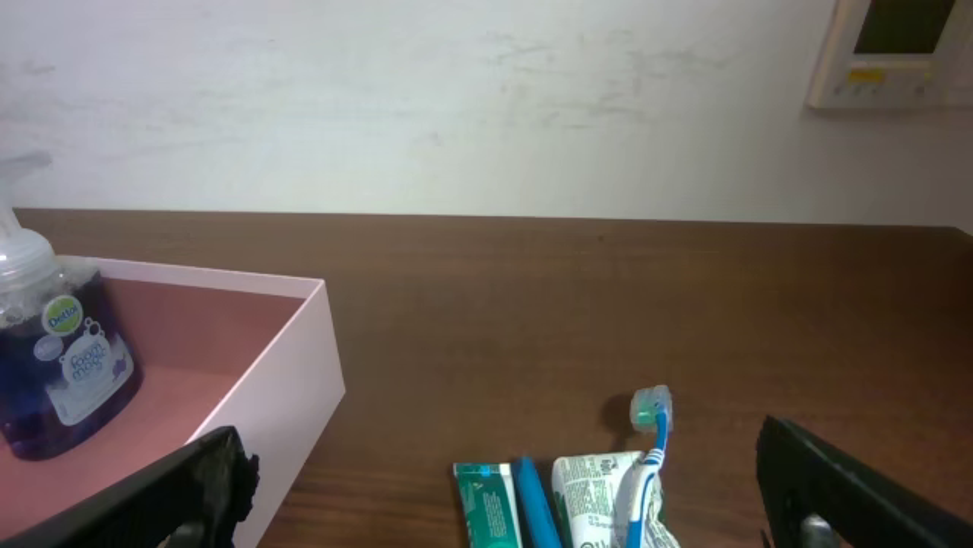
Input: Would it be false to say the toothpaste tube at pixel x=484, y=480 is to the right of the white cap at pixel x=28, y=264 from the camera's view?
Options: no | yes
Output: no
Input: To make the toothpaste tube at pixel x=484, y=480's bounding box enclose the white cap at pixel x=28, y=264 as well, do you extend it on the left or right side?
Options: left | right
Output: left
